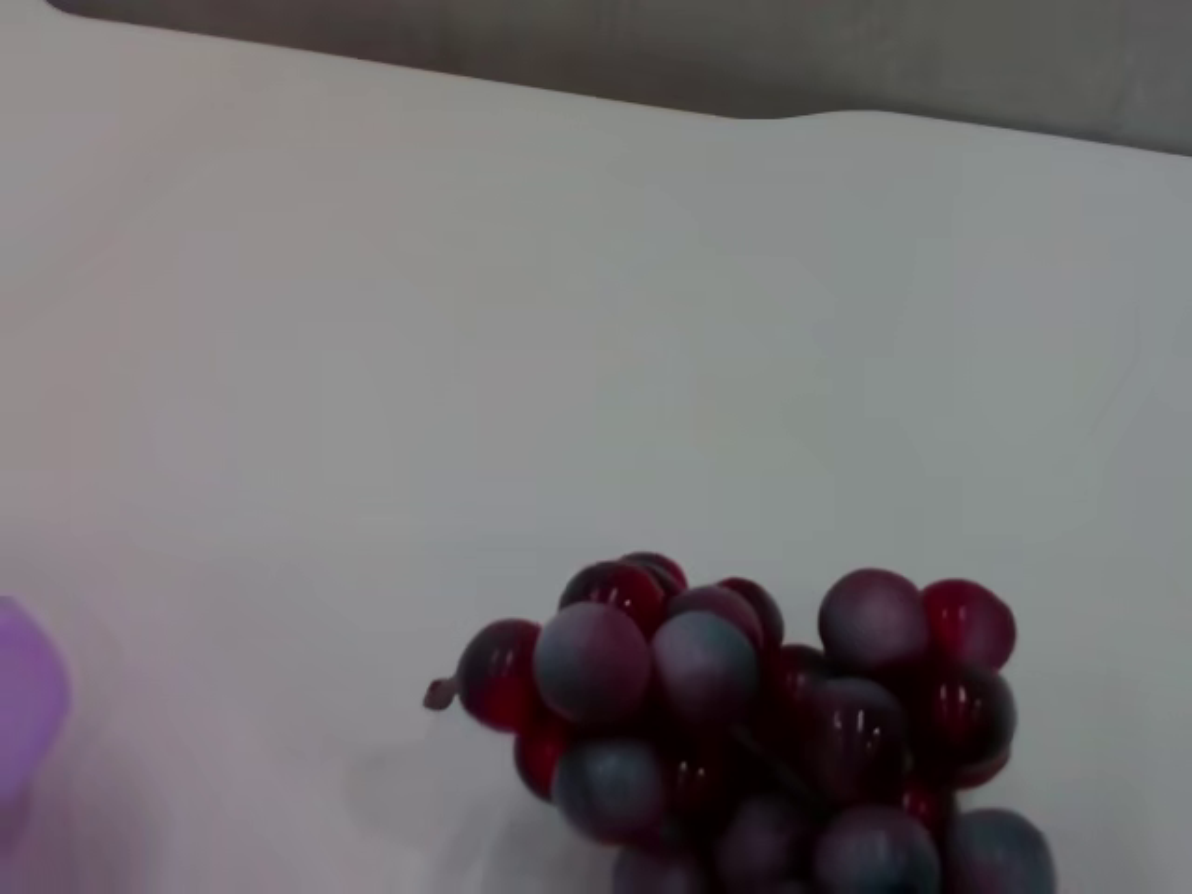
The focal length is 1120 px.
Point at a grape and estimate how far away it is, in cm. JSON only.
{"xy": [870, 613], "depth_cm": 19.2}
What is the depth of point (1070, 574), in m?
0.29
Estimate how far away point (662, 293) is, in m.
0.38
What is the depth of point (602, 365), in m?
0.35
